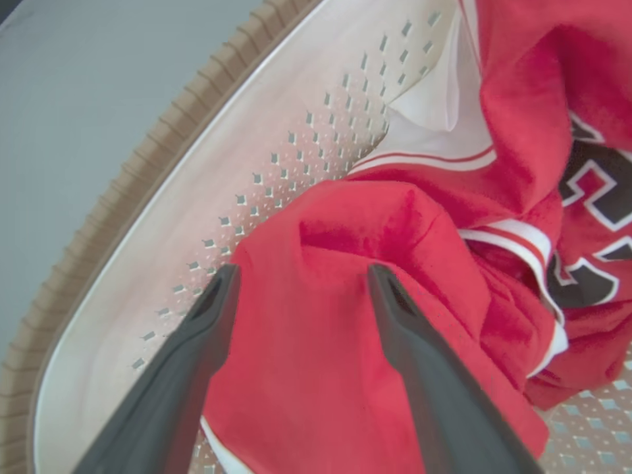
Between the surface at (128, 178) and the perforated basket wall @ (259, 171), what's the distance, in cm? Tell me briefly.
It comes to 5.9 cm.
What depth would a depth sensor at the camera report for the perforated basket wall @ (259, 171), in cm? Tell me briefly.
Its depth is about 14.6 cm.
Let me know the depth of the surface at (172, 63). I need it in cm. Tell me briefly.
I'd estimate 30.4 cm.
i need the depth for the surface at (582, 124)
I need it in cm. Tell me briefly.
The surface at (582, 124) sits about 12.8 cm away.
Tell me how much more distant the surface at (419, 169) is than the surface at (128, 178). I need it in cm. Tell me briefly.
Close to 6.6 cm.
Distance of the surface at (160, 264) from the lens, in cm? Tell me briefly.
The depth is 12.5 cm.
